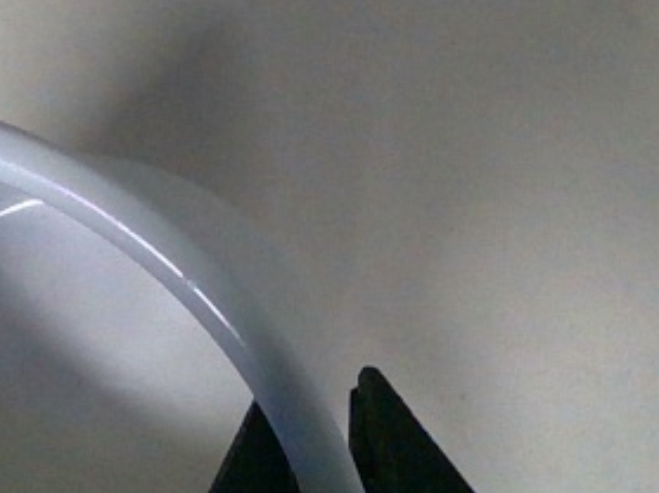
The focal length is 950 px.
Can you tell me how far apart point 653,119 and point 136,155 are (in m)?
0.107

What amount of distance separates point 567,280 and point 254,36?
83mm

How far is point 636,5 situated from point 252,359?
6.00 inches

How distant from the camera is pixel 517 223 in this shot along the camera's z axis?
19.5cm

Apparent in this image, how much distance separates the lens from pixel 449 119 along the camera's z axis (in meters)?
0.198

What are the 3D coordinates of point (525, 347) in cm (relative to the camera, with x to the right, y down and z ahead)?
(3.8, 2.0, 19.3)

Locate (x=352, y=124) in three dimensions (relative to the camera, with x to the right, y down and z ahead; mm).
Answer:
(5, -26, 199)

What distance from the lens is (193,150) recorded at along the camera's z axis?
0.201 metres

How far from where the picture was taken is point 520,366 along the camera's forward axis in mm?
192

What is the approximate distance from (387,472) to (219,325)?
0.020 m

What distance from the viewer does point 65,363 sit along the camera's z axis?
0.166 m

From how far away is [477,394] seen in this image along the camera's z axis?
0.192 meters

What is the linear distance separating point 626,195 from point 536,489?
6.1 centimetres

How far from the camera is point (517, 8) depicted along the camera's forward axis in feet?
0.656

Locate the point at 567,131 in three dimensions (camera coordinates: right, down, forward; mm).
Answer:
(48, -24, 197)

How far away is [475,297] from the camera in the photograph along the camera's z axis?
194 millimetres

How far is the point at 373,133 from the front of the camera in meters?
0.199

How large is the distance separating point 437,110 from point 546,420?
0.066 meters
